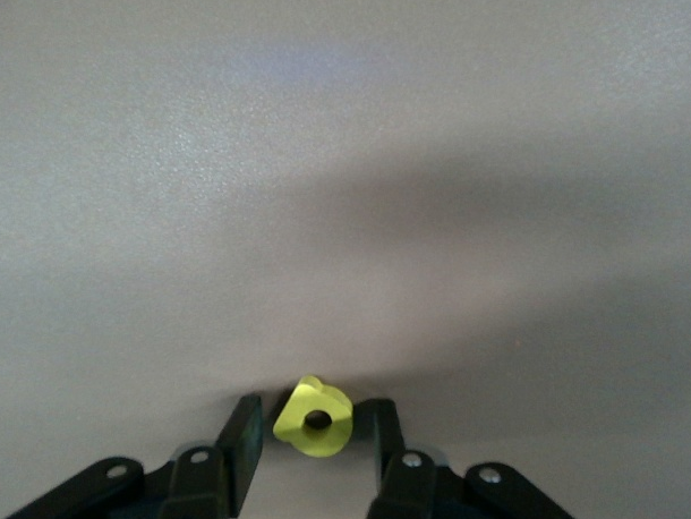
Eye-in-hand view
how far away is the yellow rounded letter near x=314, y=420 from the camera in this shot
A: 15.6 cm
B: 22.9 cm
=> A
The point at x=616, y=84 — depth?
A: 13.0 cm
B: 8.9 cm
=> A
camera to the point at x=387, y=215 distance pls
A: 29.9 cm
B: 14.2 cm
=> B
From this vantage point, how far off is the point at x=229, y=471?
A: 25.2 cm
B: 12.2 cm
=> B
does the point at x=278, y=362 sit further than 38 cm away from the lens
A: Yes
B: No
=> B
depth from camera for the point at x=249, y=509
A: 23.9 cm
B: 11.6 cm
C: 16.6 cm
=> C
